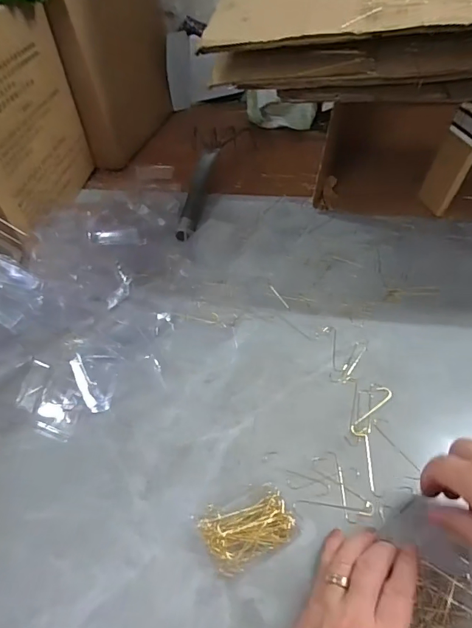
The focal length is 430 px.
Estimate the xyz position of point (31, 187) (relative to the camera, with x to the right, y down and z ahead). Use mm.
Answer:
(-291, -180, 609)

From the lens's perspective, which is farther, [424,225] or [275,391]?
[424,225]

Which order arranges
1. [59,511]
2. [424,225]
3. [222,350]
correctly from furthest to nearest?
[424,225]
[222,350]
[59,511]

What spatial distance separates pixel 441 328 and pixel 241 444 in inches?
10.47

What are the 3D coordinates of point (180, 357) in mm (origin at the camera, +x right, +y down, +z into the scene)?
(-63, 49, 486)

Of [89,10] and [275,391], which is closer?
[275,391]

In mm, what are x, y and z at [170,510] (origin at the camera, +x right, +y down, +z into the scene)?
(-58, 173, 374)

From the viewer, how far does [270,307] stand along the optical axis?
530 millimetres

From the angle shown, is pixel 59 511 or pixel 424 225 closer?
pixel 59 511

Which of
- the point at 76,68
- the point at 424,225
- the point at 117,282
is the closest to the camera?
the point at 117,282

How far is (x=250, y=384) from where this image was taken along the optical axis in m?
0.451

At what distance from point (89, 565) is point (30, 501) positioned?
0.091 m

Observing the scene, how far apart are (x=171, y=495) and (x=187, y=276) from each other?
288 mm

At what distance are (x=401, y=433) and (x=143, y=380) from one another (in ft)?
0.884

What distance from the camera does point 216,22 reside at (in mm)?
457

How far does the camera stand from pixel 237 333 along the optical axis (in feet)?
1.653

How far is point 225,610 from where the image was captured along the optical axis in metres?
0.320

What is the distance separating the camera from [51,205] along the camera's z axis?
651 millimetres

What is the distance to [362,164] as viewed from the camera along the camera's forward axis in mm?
693

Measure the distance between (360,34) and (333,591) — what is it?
1.506 feet

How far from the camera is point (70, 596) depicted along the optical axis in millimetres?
336

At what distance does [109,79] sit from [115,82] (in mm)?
23

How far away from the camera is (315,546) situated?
34.2 cm
